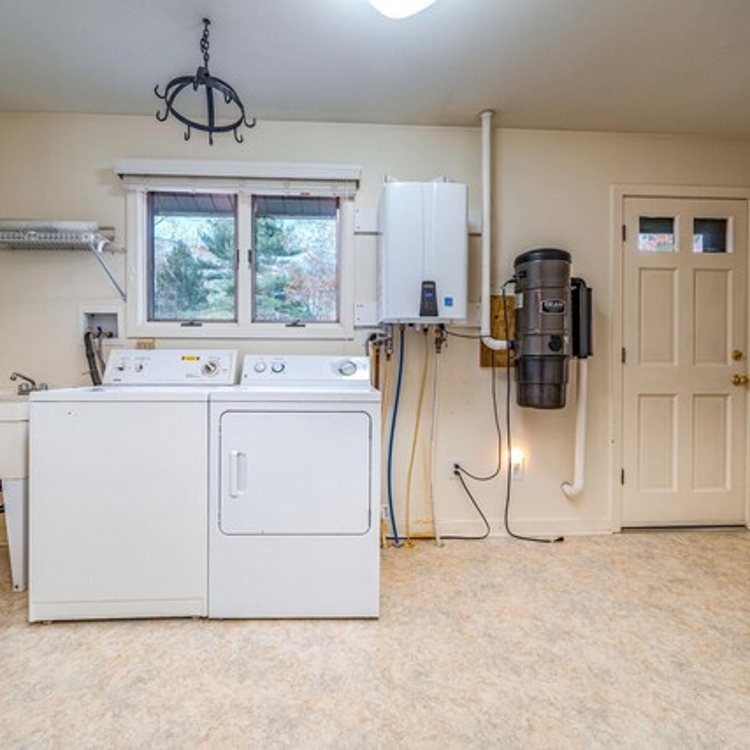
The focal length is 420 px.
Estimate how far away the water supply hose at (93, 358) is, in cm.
234.6
